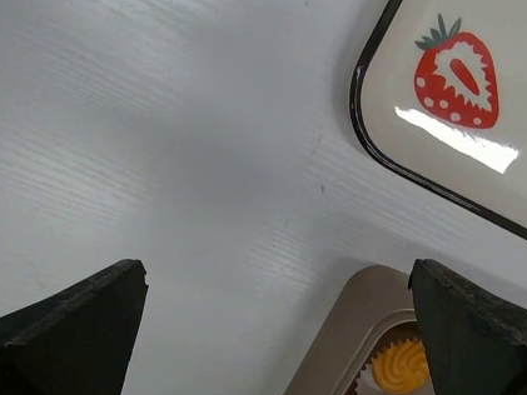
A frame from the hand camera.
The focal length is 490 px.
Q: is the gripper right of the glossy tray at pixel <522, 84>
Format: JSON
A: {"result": false}
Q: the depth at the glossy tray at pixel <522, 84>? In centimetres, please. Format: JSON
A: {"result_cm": 27.6}
